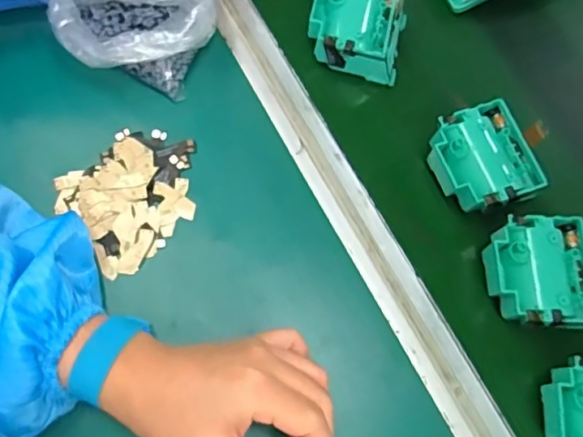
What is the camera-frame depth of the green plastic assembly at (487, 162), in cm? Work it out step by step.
Opposite edges: (456, 111), (504, 204)
Real span across the view ≈ 8.0 cm
Span in the image = sqrt((504 - 456)^2 + (204 - 111)^2) = 105 px
Focal length ≈ 550 px
Distance = focal length * real span / span in the image = 550 * 8.0 / 105 = 41.9 cm
